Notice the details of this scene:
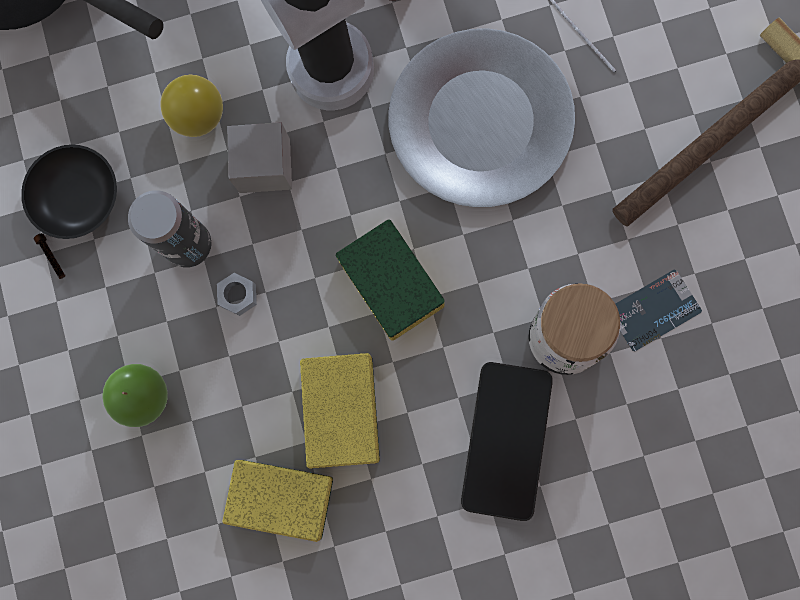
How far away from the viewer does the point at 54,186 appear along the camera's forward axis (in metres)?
1.127

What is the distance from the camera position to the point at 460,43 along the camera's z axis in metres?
1.119

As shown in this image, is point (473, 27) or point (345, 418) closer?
point (345, 418)

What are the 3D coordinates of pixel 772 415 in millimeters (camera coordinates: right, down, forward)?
(388, 120, 1055)

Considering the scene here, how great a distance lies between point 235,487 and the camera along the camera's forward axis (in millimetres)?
1044

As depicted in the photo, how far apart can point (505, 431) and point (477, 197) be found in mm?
251

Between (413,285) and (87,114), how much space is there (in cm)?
42.4

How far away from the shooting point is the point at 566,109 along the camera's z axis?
1.100m

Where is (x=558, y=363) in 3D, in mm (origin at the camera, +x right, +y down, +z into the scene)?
(154, 62, 985)

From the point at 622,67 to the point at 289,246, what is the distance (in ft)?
1.370

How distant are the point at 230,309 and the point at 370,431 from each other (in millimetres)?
199

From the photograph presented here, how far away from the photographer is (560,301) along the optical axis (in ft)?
3.128

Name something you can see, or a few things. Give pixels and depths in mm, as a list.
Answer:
- bolt [49,254]: 1110 mm
- can [169,228]: 978 mm

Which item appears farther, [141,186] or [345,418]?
[141,186]

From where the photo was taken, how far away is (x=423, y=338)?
3.559 ft

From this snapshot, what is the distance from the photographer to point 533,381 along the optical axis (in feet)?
3.491

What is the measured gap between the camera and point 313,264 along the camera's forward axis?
3.620 feet
